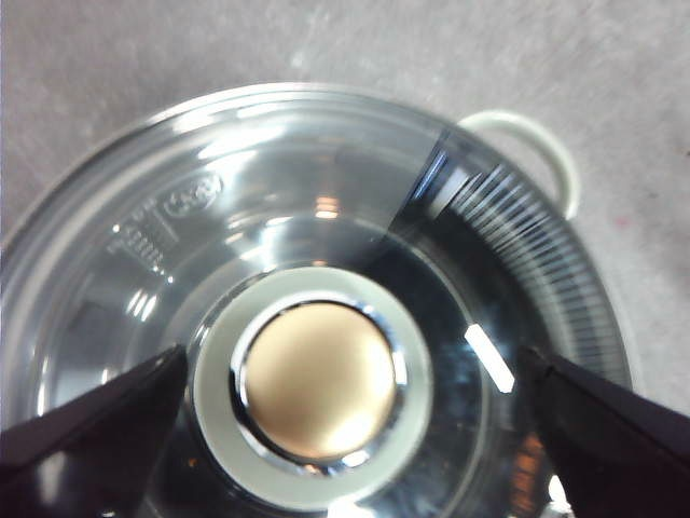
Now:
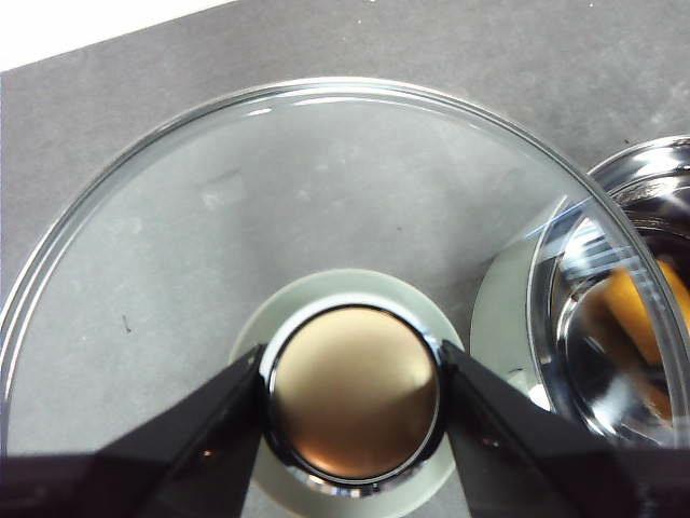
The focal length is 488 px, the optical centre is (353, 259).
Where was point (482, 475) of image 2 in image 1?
on the gripper
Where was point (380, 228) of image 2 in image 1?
out of view
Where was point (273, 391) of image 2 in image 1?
moved
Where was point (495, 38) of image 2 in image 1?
[74, 3]
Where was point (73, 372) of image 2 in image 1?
out of view
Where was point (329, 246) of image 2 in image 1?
out of view
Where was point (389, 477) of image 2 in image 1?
moved
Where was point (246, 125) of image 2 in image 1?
out of view
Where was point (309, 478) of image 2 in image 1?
moved
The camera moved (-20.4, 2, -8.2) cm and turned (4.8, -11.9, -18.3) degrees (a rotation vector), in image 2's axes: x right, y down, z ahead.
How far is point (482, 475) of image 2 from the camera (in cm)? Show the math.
In image 1: it moves with the camera, so can't triangulate
Estimated depth ≈ 9.5 cm
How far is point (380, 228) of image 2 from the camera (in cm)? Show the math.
In image 1: out of view, so can't triangulate
Estimated depth ≈ 43.0 cm
